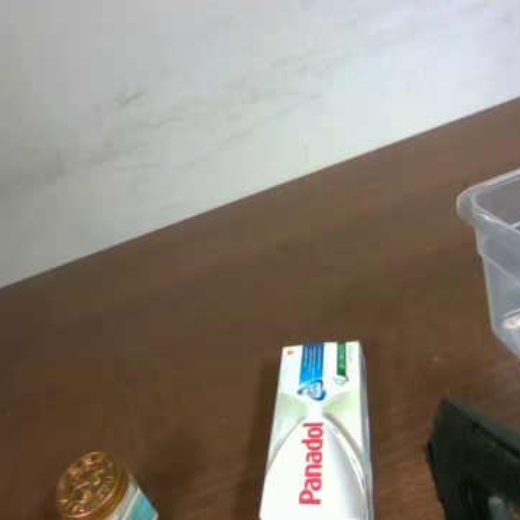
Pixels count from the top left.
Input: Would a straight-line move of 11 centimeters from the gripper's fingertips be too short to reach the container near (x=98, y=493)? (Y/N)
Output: Y
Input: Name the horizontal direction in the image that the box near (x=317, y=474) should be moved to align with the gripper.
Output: Left
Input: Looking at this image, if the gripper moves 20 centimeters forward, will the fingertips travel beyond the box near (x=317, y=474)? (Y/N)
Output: Y
